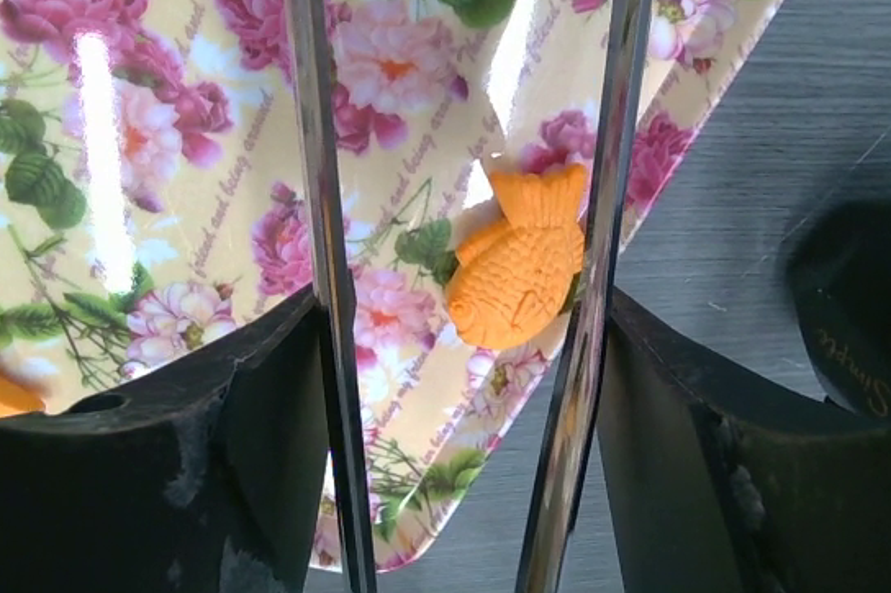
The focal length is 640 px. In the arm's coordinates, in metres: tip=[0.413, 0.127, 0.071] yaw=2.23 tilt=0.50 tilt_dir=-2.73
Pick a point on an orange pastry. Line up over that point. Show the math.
Orange pastry: at (510, 287)
Spot straight below the gripper: (447, 215)
Gap right in the image ≈ 0.017 m
Gap up in the image ≈ -0.018 m
Image right, in the arm's axes = (cos(yaw), sin(yaw)) = (cos(2.23), sin(2.23)) = (-0.612, 0.790)
Image up, in the arm's axes = (-sin(yaw), cos(yaw)) = (-0.790, -0.612)
Move = gap right * image right + gap up * image up = 0.017 * (-0.612, 0.790) + (-0.018) * (-0.790, -0.612) = (0.004, 0.024) m
New position = tip + move = (0.413, 0.127) + (0.004, 0.024) = (0.417, 0.151) m
Length of the move = sqrt(0.004^2 + 0.024^2) = 0.024 m
Already lined up (within 0.02 m)? 0.024 >= 0.02, so no
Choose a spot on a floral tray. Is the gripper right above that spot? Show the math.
Floral tray: at (126, 208)
Spot straight below the gripper: (447, 215)
Gap right in the image ≈ -0.089 m
Gap up in the image ≈ 0.007 m
Image right, in the arm's axes = (cos(yaw), sin(yaw)) = (cos(2.23), sin(2.23)) = (-0.612, 0.790)
Image up, in the arm's axes = (-sin(yaw), cos(yaw)) = (-0.790, -0.612)
Move = gap right * image right + gap up * image up = -0.089 * (-0.612, 0.790) + 0.007 * (-0.790, -0.612) = (0.049, -0.075) m
New position = tip + move = (0.413, 0.127) + (0.049, -0.075) = (0.462, 0.052) m
Length of the move = sqrt(0.049^2 + (-0.075)^2) = 0.090 m
Lined up (within 0.02 m)? 0.090 >= 0.02, so no
